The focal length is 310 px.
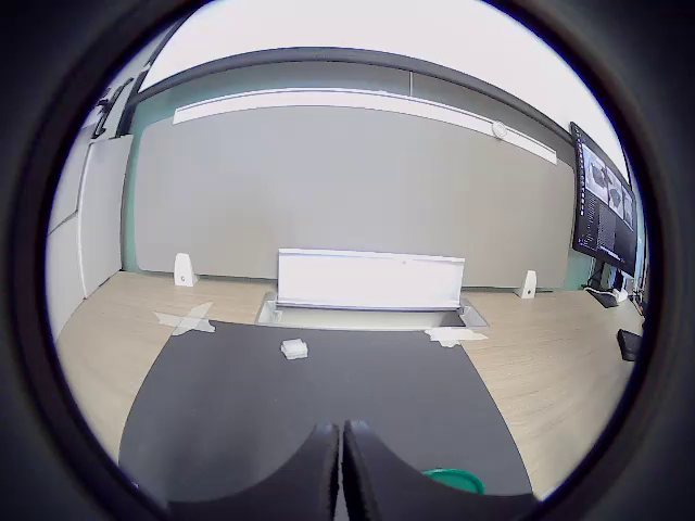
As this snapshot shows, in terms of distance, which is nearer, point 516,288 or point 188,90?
point 188,90

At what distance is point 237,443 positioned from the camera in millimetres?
199

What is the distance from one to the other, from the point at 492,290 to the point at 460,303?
115 mm

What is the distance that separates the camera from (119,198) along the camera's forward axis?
1.529 ft

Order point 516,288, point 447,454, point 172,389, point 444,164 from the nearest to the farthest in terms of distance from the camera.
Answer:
point 447,454 < point 172,389 < point 444,164 < point 516,288

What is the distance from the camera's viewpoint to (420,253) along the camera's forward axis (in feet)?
1.71

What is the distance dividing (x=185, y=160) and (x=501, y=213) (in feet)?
1.94

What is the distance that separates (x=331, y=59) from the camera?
38.2 centimetres

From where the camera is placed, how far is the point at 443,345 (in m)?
0.38

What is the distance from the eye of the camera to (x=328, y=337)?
0.39 metres

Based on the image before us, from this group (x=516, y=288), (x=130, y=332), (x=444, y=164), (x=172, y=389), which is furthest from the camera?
(x=516, y=288)

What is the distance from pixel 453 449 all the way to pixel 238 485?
0.624ft

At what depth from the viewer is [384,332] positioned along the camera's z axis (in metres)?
0.41

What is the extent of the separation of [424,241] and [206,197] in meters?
0.38

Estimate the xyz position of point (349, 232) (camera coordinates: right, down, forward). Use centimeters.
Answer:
(-0.2, -5.8, 50.0)

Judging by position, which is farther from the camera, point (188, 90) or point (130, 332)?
point (188, 90)

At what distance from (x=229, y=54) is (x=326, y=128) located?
27.0 centimetres

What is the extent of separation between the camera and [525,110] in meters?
0.42

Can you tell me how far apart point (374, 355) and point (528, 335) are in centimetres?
26.8

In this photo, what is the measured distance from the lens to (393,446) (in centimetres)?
22.0

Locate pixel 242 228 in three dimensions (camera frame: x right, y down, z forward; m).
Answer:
(-0.179, -0.068, 0.483)

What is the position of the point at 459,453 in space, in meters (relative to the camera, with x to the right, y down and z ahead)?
(0.098, 0.166, 0.202)

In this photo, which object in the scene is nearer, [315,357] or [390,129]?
[315,357]
